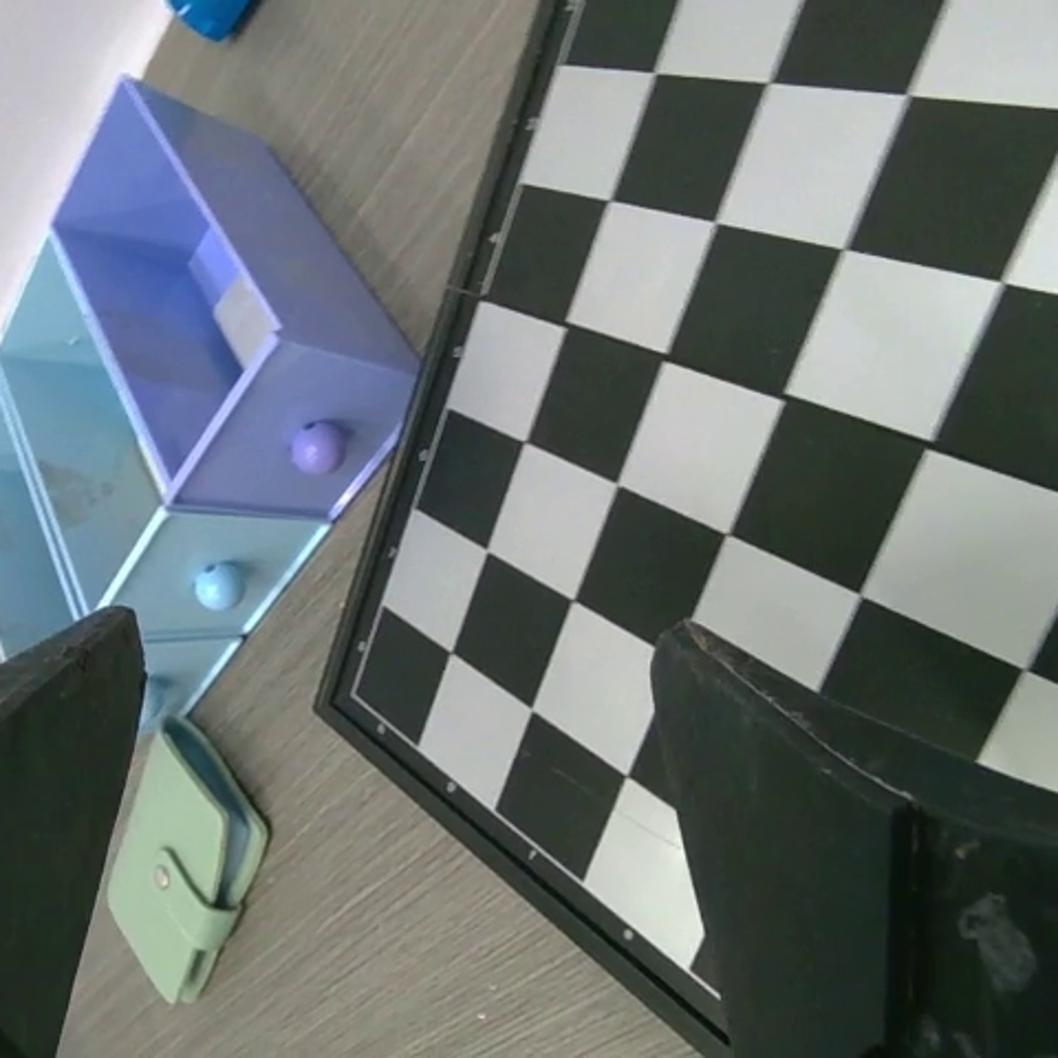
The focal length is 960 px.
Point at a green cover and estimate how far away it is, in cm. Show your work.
Position in the image: (192, 847)
Opposite edges: (150, 979), (220, 756)
Size in pixels = √((220 - 150)² + (979 - 756)²) = 234 px
True size ≈ 10.3 cm
Distance = focal length × true size / size in pixels = 960 × 10.3 / 234 = 42.3 cm
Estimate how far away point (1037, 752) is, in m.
0.19
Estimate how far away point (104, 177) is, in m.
0.40
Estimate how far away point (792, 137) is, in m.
0.23
